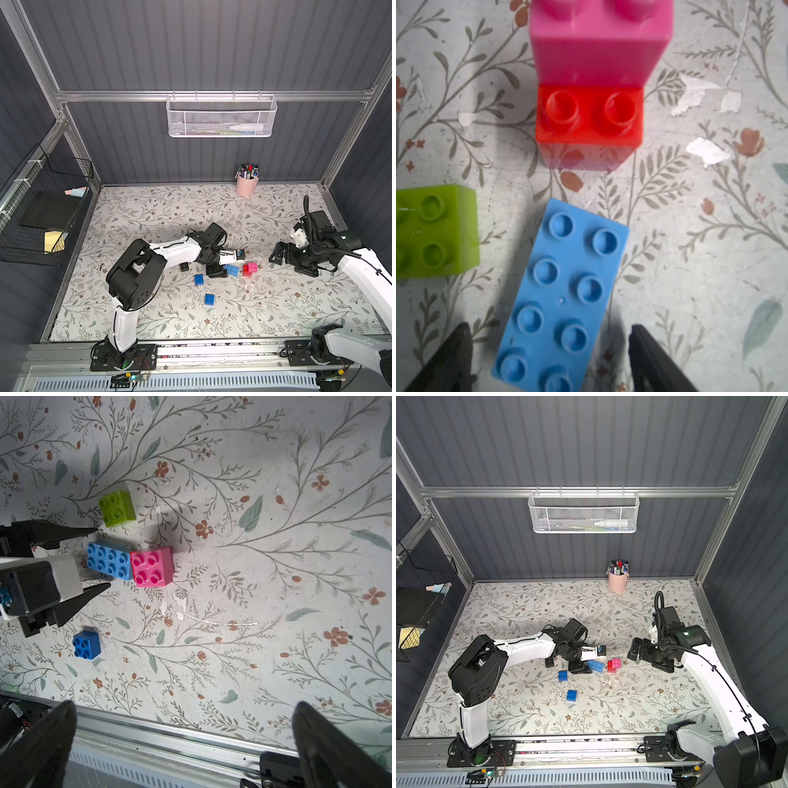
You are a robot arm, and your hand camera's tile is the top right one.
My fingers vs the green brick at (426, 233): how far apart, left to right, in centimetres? 4.9 cm left or so.
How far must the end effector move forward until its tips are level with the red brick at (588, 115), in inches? About 0.4 in.
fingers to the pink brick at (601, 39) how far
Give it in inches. The pink brick at (601, 39) is 3.7 in away.
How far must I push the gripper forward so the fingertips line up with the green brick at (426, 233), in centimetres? About 1.3 cm, forward only.
